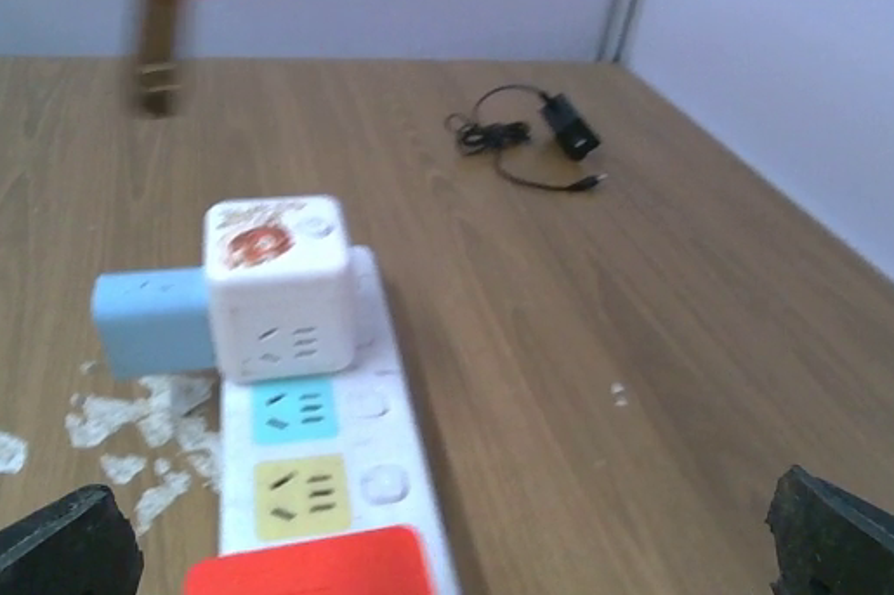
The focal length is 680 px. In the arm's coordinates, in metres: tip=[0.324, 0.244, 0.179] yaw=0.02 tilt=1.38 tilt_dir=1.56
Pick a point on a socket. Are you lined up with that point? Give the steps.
Socket: at (302, 502)
Where the gripper would land if lowered vertically: below the picture
Gap right in the picture ≈ -0.034 m
Gap up in the picture ≈ 0.094 m
Picture right, in the arm's axes = (cos(yaw), sin(yaw)) = (cos(0.02), sin(0.02)) = (1.000, 0.020)
Picture up, in the arm's axes = (-sin(yaw), cos(yaw)) = (-0.020, 1.000)
Move = gap right × picture right + gap up × picture up = -0.034 × (1.000, 0.020) + 0.094 × (-0.020, 1.000) = (-0.036, 0.093) m
New position = tip + move = (0.324, 0.244) + (-0.036, 0.093) = (0.288, 0.337) m
Distance to move = √((-0.036)² + 0.093²) = 0.100 m
Lined up (within 0.02 m)? 0.100 ≥ 0.02, so no
